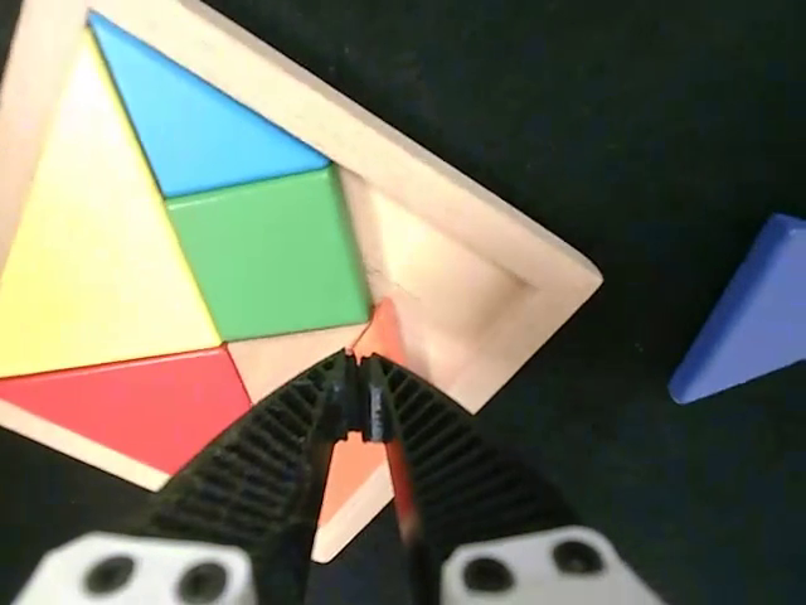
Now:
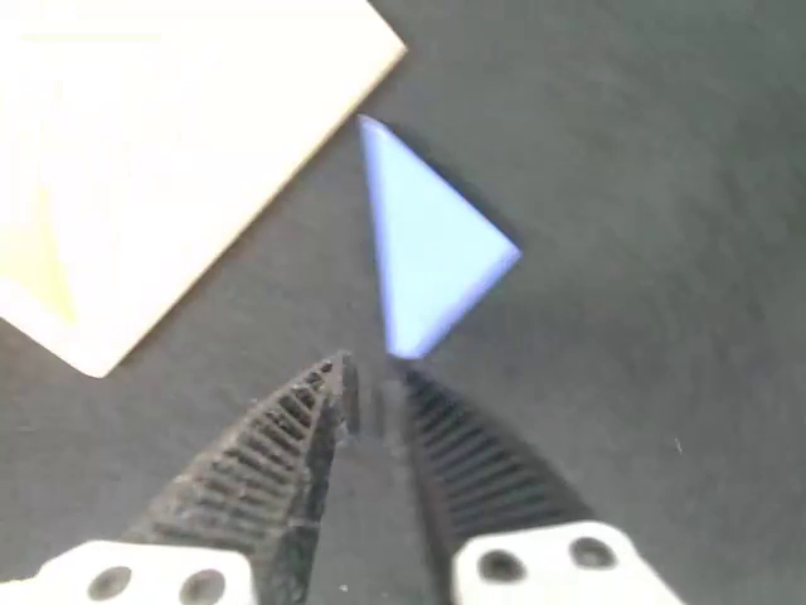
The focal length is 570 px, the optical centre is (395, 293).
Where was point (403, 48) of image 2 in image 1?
[582, 254]
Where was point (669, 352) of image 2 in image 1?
out of view
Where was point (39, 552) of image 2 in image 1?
out of view
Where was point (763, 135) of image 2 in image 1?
out of view
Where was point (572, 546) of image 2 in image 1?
on the gripper
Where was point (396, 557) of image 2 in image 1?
out of view
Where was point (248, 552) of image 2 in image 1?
on the gripper
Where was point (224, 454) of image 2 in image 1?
on the gripper
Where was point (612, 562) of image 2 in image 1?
on the gripper
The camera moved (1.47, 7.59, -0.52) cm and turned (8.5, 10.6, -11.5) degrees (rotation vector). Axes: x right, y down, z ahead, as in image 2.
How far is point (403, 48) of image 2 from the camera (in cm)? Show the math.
Match in image 1: (582, 254)
Lens distortion: small
Without the rotation = (582, 254) rotated by (-8.5, -10.6, 11.5) degrees = (467, 365)
Shift in y = 365 − 48 = 317 px
Pixels from centre = 365 − 293 = 72 px
Depth = (focal length × move down − pixels from centre × move ahead) / shift = (570 × 7.59 − 72 × (-0.52)) / 317 = (4326.3 − (-37.44)) / 317 = 4363.74 / 317 = 13.8 cm
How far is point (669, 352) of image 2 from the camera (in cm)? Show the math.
Match in image 1: out of view, so can't triangulate
Estimated depth ≈ 17.3 cm
